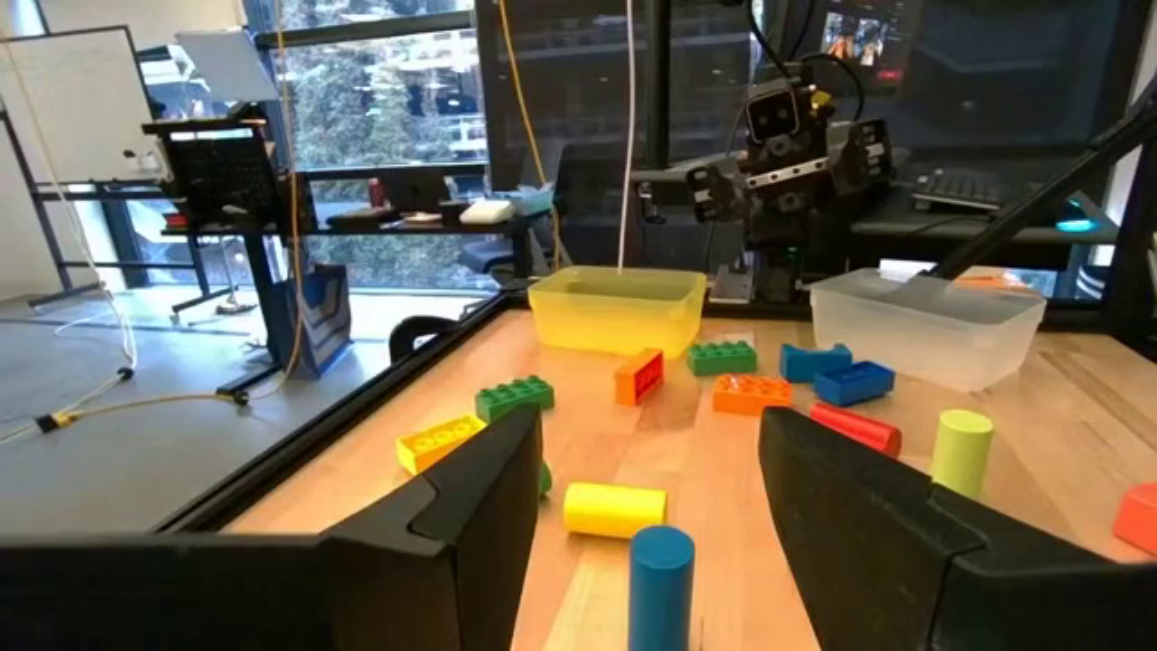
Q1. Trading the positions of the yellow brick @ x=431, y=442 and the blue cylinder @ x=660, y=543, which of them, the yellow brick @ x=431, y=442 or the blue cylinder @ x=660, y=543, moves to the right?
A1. the yellow brick

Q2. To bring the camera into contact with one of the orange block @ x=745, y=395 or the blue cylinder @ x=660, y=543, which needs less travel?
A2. the blue cylinder

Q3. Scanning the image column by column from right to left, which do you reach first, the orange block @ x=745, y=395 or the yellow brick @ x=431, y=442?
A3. the orange block

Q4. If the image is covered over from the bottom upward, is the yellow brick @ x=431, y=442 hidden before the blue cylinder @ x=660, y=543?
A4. no

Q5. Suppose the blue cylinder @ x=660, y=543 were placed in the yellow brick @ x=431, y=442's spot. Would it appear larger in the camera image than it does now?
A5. no

